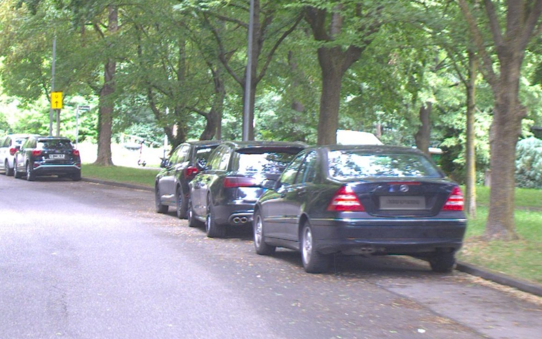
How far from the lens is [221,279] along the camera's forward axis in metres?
17.2

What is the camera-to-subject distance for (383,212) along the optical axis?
667 inches

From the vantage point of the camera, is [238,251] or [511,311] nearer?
[511,311]

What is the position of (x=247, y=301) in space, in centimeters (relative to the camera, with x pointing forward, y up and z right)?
(1507, -122, -22)

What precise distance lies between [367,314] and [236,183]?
9358 mm

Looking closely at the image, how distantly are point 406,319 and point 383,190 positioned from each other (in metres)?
3.47

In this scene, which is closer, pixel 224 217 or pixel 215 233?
pixel 224 217

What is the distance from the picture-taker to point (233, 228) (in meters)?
23.7

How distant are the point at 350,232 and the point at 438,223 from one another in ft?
3.04

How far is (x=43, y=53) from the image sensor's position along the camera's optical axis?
197 feet

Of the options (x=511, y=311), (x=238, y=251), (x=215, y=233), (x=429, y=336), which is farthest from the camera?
(x=215, y=233)

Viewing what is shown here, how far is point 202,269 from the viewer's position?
1863cm

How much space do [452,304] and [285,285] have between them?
233 cm

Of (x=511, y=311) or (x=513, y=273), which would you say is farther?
(x=513, y=273)

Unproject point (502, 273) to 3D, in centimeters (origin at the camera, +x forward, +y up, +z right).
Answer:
(1731, -110, 248)

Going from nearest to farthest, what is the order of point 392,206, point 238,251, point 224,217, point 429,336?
point 429,336
point 392,206
point 238,251
point 224,217

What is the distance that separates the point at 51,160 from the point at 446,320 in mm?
41263

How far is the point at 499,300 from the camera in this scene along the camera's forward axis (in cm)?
1535

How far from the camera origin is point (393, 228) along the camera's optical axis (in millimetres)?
16913

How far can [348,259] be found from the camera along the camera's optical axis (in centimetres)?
1773

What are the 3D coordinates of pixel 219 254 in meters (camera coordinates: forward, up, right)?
(20.93, -1.09, -0.67)

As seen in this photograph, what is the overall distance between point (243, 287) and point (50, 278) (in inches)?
89.9

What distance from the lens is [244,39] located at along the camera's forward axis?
1961 inches
